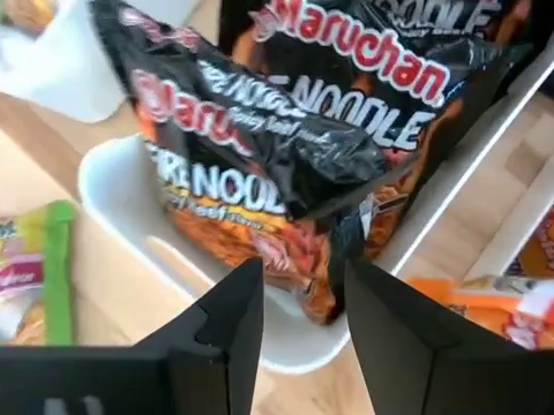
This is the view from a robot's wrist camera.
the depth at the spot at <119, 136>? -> About 26.4 cm
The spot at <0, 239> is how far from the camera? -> About 23.6 cm
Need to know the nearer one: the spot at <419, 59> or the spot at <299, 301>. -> The spot at <419, 59>
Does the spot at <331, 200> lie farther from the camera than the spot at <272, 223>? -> No
